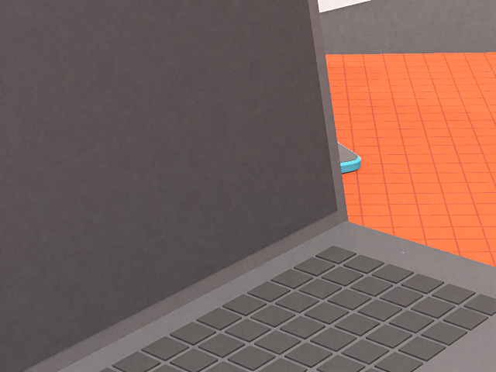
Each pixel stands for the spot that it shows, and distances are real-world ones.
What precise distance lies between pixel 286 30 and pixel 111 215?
155mm

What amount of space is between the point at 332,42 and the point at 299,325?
3400 millimetres

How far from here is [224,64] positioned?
637mm

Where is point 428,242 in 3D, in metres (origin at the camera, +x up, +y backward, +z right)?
(-0.033, -0.720, 0.106)

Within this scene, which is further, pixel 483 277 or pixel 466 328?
pixel 483 277

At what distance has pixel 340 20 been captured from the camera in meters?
4.21

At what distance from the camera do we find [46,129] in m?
0.56

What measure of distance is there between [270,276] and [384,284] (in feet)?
0.20

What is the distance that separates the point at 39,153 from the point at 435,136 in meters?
0.41

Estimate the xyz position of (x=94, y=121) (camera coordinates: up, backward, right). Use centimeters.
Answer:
(3.0, -57.5, -7.2)

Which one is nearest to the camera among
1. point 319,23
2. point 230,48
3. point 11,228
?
point 11,228

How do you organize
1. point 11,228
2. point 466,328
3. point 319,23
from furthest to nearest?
1. point 319,23
2. point 466,328
3. point 11,228

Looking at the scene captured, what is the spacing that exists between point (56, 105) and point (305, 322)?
162 mm

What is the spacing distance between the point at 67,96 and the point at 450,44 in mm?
3431

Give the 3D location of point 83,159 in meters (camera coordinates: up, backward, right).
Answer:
(0.012, -0.572, -0.077)

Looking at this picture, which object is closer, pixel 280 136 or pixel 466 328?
pixel 466 328

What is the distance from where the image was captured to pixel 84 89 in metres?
0.57

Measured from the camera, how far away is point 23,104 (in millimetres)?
545

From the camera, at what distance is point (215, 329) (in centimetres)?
60.3

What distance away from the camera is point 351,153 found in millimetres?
836

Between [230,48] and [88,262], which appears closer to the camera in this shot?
[88,262]

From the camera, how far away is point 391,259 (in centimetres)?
67.2

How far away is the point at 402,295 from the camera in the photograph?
0.63 meters
